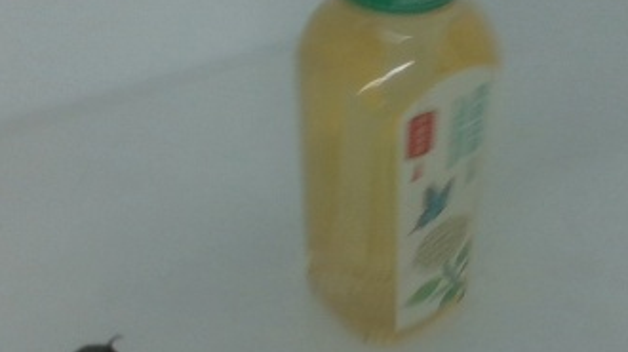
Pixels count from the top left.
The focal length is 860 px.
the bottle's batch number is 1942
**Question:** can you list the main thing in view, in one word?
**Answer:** bottle

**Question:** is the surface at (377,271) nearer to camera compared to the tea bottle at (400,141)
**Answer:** No

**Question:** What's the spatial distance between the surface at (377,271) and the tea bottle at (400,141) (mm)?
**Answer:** 67

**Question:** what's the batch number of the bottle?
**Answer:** 1942

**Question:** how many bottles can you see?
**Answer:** just one

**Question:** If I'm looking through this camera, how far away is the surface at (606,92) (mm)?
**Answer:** 494

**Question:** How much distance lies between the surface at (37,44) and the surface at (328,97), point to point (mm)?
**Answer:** 232

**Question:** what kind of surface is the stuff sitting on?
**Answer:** a plain, pale surface

